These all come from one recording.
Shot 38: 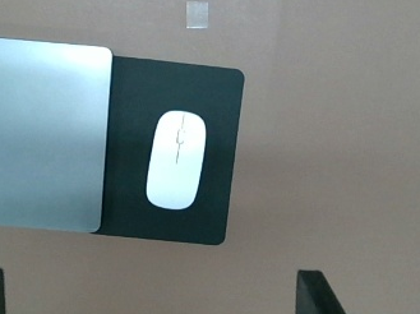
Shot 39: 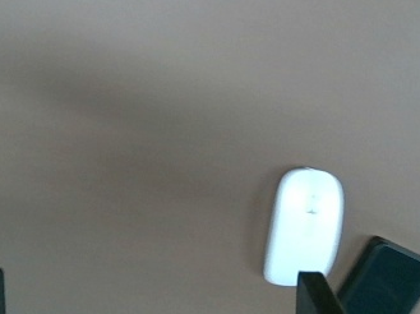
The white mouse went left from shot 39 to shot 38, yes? Yes.
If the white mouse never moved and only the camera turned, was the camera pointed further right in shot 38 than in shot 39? Yes.
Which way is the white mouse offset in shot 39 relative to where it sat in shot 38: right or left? Right.
